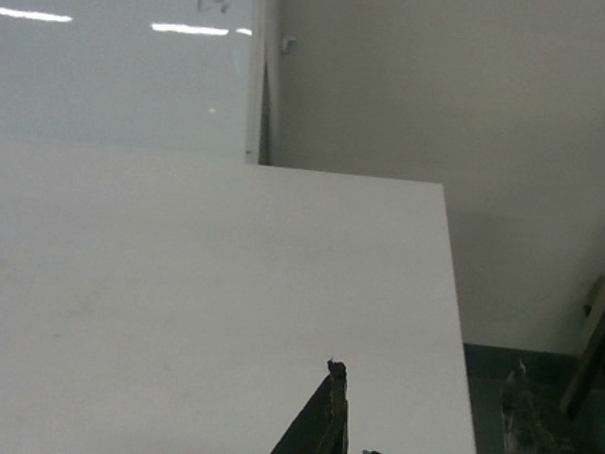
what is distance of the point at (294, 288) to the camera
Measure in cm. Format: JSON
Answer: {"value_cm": 56.2}
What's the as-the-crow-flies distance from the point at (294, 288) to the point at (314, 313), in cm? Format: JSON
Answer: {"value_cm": 3.8}
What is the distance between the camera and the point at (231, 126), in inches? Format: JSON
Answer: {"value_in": 28.5}
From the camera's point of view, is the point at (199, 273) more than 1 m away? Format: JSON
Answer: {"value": false}
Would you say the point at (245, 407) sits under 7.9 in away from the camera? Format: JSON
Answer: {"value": false}
